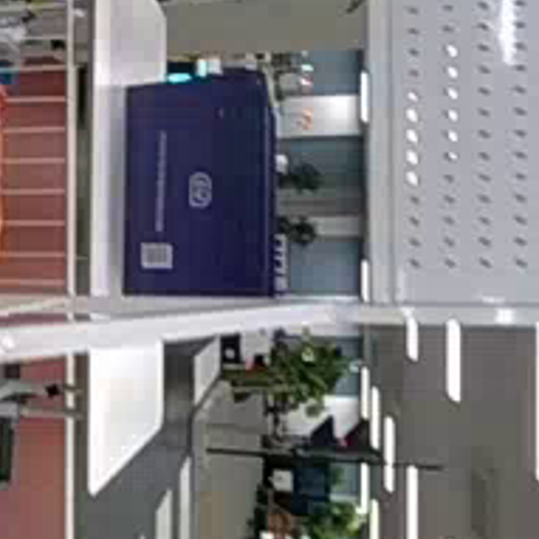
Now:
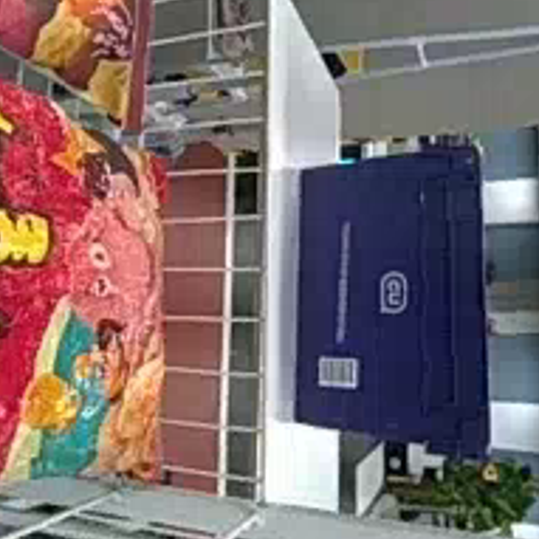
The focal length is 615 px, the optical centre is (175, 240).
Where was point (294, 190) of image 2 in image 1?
[120, 104]
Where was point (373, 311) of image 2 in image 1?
[184, 206]
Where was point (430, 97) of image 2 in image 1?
[246, 22]
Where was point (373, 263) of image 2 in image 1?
[184, 166]
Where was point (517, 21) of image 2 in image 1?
out of view
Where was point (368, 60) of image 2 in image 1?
out of view
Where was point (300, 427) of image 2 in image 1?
[127, 297]
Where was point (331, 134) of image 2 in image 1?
[155, 55]
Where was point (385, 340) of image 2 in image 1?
[193, 228]
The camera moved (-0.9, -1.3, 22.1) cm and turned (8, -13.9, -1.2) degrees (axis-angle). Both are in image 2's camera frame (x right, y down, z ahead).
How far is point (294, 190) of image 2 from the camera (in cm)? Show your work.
Match in image 1: (120, 104)
Lens distortion: small
Without the rotation = (120, 104) rotated by (-8, 13.9, 1.2) degrees = (272, 192)
Disparity in x = 272 − 294 = -22 px
Pixels from centre = 272 − 175 = 97 px
Depth = (focal length × move right − pixels from centre × move ahead) / disparity = (615 × (-0.9) − 97 × 22.1) / (-22) = (-553.5 − 2143.7) / (-22) = -2697.2 / (-22) = 122.6 cm
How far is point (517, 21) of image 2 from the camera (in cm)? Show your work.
Match in image 1: out of view, so can't triangulate
Estimated depth ≈ 185.7 cm
